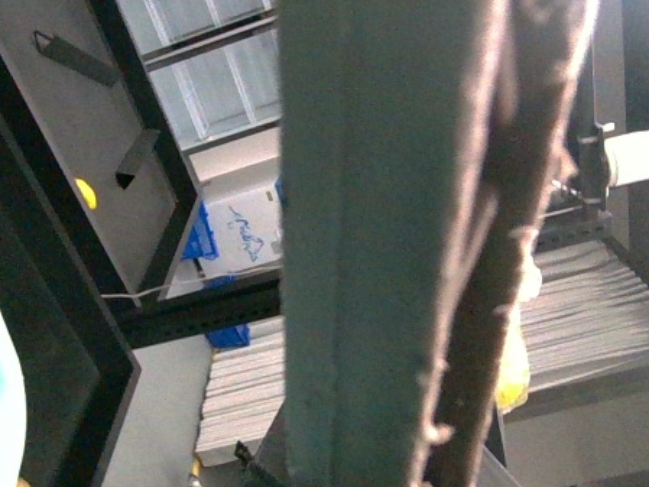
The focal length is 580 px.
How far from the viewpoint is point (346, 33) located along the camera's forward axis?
0.042 meters

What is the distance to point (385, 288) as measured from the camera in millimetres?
49

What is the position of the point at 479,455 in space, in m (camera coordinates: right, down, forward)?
(0.016, 0.022, 0.060)

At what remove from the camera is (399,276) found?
1.89 inches

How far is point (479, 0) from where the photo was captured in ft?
0.130

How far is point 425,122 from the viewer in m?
0.043

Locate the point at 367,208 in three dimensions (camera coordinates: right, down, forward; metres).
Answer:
(0.003, -0.003, 0.046)

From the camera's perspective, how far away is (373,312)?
5.0cm

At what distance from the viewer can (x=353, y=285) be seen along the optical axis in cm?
5.0

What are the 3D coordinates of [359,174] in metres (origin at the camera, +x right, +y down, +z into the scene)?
(0.003, -0.005, 0.045)

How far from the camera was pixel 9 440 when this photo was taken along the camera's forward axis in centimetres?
22.9

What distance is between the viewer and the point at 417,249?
1.85 inches
